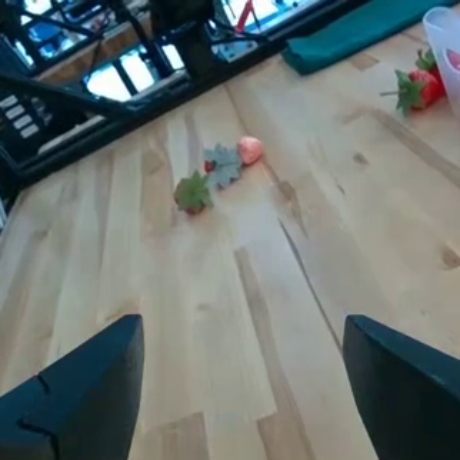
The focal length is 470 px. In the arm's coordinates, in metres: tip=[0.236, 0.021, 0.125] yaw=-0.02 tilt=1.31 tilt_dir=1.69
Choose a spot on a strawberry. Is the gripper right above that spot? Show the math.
Strawberry: at (419, 92)
Spot straight below the gripper: below the image
Offset right in the image ≈ 0.125 m
Offset up in the image ≈ 0.325 m
Image right, in the arm's axes = (cos(yaw), sin(yaw)) = (cos(-0.02), sin(-0.02)) = (1.000, -0.020)
Image up, in the arm's axes = (-sin(yaw), cos(yaw)) = (0.020, 1.000)
Move = offset right · image right + offset up · image up = 0.125 · (1.000, -0.020) + 0.325 · (0.020, 1.000) = (0.132, 0.323) m
Target = tip + move = (0.236, 0.021) + (0.132, 0.323) = (0.368, 0.344) m
Distance to move = √(0.132² + 0.323²) = 0.349 m
Lined up (within 0.02 m)? 0.349 ≥ 0.02, so no
